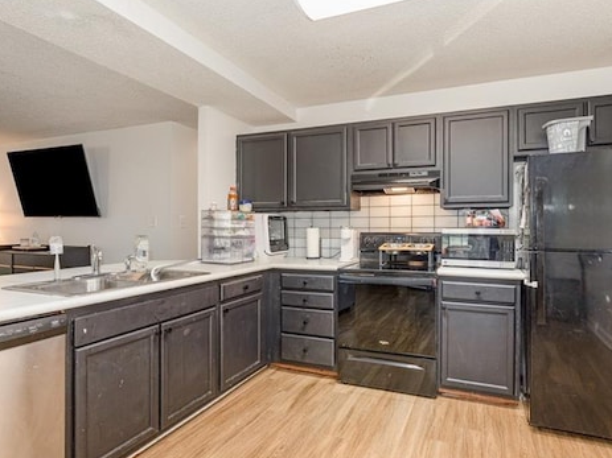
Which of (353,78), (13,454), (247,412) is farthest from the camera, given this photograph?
(353,78)

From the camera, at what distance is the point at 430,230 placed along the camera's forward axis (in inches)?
117

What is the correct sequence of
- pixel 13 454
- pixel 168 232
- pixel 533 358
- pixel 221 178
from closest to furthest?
1. pixel 13 454
2. pixel 533 358
3. pixel 221 178
4. pixel 168 232

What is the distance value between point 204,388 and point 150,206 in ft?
9.41

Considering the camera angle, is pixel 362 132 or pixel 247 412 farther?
pixel 362 132

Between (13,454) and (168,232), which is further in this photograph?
(168,232)

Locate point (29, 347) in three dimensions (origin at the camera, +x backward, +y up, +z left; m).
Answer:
(-1.52, -0.47, 1.08)

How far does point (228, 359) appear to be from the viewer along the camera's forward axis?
2535mm

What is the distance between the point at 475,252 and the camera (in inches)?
97.5

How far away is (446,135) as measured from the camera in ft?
8.84

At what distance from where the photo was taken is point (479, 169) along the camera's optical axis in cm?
258

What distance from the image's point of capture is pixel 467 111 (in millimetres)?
2623

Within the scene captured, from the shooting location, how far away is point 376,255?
122 inches

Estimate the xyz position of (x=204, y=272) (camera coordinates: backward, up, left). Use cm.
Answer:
(-249, -30, 68)

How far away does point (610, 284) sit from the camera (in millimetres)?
1705

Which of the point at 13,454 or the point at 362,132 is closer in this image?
the point at 13,454

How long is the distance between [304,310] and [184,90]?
2.01m

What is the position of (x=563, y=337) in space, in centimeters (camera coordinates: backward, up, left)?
(-182, -63, -150)

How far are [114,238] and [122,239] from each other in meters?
0.15

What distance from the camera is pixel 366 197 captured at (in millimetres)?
3270

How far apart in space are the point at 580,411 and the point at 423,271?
127cm

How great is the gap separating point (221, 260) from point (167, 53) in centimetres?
158

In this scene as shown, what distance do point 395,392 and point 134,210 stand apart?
3.85 m
